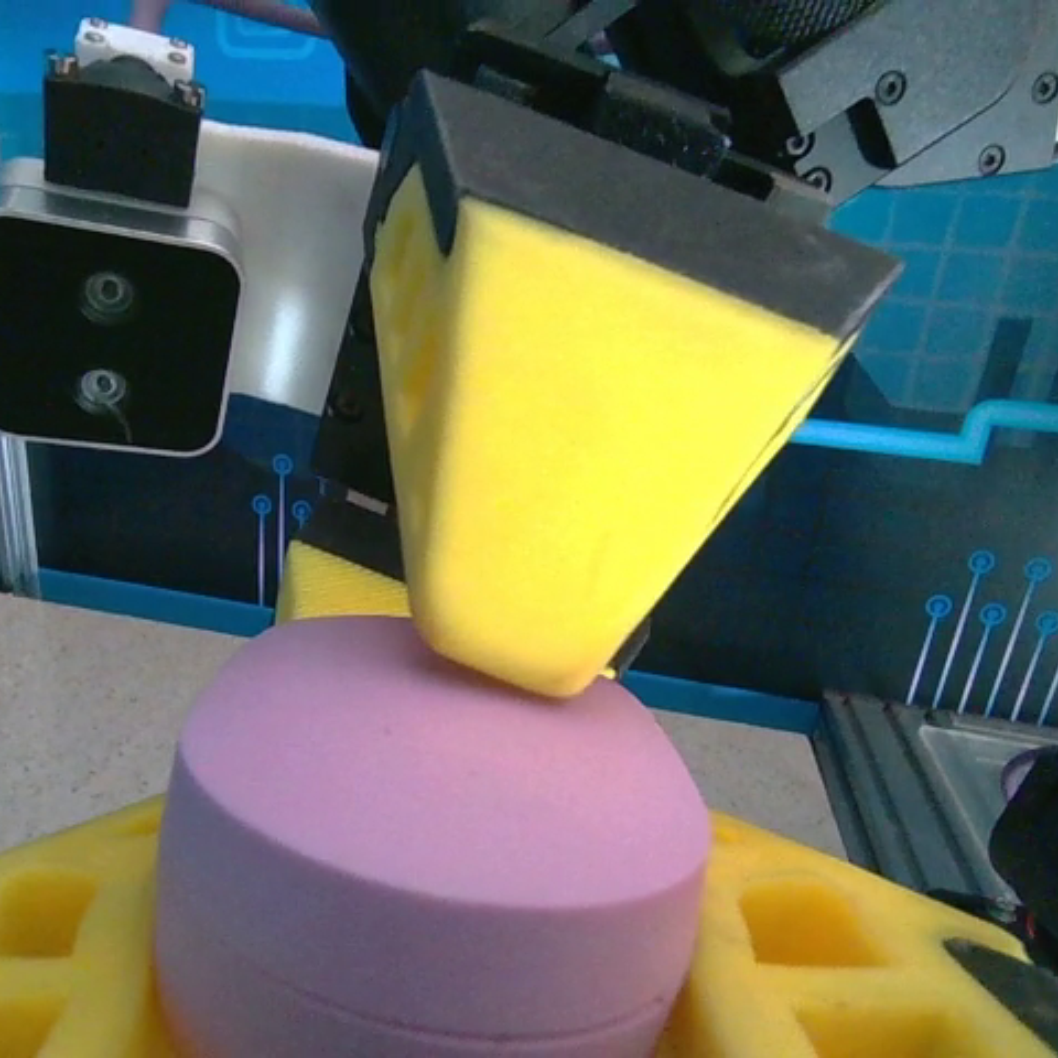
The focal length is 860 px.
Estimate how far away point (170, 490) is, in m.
0.761
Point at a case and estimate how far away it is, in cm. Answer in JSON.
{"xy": [430, 840], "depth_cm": 4.8}
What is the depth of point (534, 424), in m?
0.067
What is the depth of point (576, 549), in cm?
6.7
